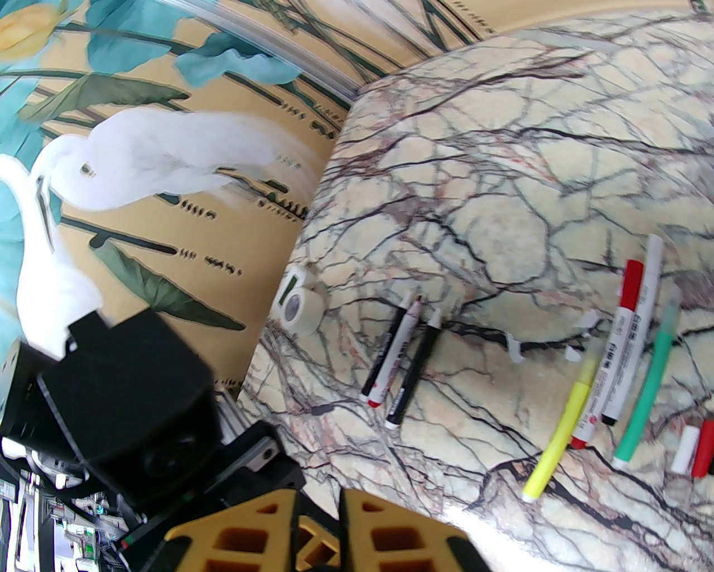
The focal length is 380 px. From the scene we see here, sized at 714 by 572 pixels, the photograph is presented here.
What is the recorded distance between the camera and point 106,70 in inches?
21.25

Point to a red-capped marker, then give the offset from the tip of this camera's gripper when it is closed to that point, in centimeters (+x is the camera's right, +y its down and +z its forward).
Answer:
(622, 346), offset (20.9, -0.9, 10.3)

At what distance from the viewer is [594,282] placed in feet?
0.78

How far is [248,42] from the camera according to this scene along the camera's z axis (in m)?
0.66

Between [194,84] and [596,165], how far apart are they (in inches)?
27.46

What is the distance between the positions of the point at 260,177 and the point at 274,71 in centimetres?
24.8

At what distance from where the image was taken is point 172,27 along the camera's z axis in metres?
0.58

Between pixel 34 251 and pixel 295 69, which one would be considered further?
pixel 295 69

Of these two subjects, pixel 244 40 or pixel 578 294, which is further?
pixel 244 40

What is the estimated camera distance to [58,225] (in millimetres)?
556

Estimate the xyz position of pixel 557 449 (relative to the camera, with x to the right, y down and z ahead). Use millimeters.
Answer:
(171, 116, 211)

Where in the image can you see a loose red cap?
(704, 446)

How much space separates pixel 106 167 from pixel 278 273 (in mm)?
418

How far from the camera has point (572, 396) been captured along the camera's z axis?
21.7cm

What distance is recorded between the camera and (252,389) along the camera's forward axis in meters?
0.66

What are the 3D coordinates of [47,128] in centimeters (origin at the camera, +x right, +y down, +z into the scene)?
(-52.3, -30.6, 50.8)

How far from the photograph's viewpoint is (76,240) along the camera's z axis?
0.58 meters

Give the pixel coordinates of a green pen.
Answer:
[646, 391]

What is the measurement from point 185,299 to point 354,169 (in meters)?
0.40

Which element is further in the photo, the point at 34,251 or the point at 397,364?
the point at 34,251

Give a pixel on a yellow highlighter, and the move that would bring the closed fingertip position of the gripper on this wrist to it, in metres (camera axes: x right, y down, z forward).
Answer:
[561,435], offset (0.171, 0.056, 0.122)

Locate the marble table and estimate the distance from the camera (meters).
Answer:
(502,139), 0.365 meters
